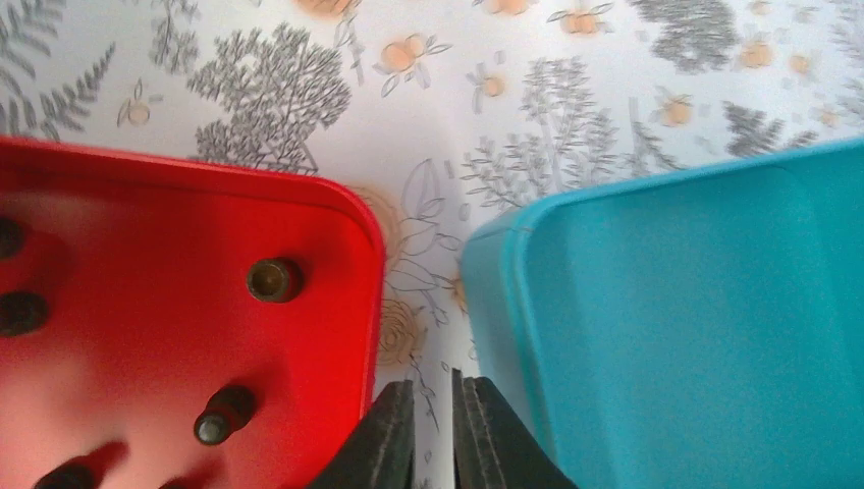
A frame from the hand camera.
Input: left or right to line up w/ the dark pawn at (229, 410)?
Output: Left for the dark pawn at (229, 410).
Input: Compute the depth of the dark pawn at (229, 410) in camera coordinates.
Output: It's about 0.143 m away.
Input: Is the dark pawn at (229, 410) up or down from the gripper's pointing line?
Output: Shift down.
